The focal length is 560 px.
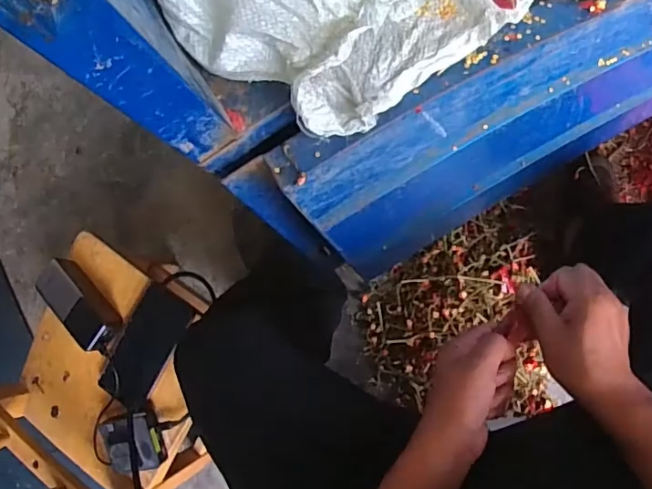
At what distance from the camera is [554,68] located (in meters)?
0.446

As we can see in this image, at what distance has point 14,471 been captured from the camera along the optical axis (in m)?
0.779

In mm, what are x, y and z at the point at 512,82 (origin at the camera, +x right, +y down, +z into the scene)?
(149, -140, 438)

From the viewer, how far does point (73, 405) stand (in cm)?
71.1

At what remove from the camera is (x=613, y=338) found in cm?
42.0

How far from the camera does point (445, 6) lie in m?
0.406

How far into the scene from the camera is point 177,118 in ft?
1.134

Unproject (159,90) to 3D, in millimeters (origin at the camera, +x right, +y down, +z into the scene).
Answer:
(-99, -90, 307)

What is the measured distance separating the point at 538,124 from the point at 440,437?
0.331 metres

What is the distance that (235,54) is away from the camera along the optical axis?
0.378 metres

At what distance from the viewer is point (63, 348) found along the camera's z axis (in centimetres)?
72.6

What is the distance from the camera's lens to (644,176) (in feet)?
2.967

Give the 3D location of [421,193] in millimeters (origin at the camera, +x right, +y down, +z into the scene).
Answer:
(92, -50, 541)

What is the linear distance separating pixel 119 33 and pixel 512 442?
89.6 centimetres
